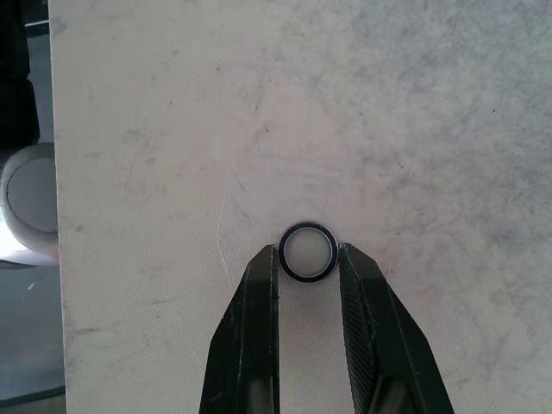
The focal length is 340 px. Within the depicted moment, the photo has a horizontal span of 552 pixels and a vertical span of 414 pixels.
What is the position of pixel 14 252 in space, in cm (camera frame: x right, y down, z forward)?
(-20.3, 3.6, 26.4)

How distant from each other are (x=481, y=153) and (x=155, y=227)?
113mm

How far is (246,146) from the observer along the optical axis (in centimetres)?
11.7

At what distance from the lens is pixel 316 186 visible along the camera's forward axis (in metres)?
0.114

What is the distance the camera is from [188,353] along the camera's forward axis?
0.111 meters

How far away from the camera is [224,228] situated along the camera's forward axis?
0.374ft

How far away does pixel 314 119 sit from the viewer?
0.382ft

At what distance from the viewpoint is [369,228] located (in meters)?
0.112

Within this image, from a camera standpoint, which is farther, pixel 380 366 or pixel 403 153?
pixel 403 153

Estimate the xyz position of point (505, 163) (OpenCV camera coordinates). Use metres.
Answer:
(0.078, -0.014, 0.113)

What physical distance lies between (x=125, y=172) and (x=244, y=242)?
4.9 centimetres

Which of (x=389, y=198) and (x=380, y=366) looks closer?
(x=380, y=366)

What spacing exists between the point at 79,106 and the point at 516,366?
6.74 inches

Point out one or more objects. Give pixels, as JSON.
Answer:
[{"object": "small dark ring", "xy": [307, 251]}]

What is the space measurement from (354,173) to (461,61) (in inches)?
2.15

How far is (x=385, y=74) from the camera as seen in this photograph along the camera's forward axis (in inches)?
4.60

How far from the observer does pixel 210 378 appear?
63 mm
